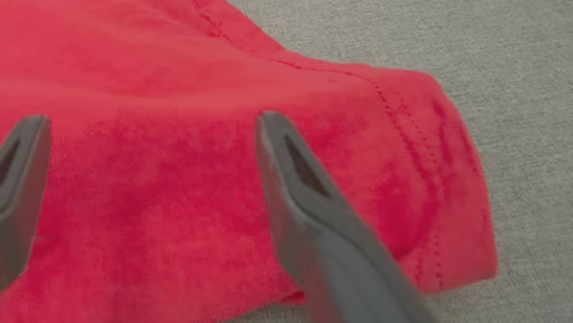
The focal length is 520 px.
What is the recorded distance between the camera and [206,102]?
165 mm

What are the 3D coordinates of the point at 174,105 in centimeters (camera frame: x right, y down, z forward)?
(-3.5, -1.8, 15.9)

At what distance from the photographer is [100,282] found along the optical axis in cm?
15.6

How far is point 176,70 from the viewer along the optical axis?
196 mm

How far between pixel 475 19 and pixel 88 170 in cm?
19.3

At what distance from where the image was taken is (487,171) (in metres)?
0.195

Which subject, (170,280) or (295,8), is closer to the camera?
(170,280)

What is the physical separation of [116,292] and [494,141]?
144 mm

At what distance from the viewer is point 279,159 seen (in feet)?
0.320

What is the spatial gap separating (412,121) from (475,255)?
0.041 metres

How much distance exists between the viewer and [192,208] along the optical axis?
0.523 feet

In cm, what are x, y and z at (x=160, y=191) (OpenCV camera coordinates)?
(-3.9, 1.0, 15.8)

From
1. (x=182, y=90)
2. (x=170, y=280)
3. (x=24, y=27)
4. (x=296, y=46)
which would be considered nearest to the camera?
(x=170, y=280)

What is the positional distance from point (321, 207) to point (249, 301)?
7.6cm

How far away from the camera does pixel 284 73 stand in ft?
0.625

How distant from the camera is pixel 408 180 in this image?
0.159m

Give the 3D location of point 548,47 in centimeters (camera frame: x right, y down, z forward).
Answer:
(10.9, -4.9, 24.0)

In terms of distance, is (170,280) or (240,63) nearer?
(170,280)

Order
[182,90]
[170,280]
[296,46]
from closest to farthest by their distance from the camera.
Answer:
[170,280]
[182,90]
[296,46]

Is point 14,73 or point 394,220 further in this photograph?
point 14,73

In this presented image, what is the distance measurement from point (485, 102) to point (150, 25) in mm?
146

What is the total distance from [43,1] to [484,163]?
0.201 meters

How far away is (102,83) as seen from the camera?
7.61 inches
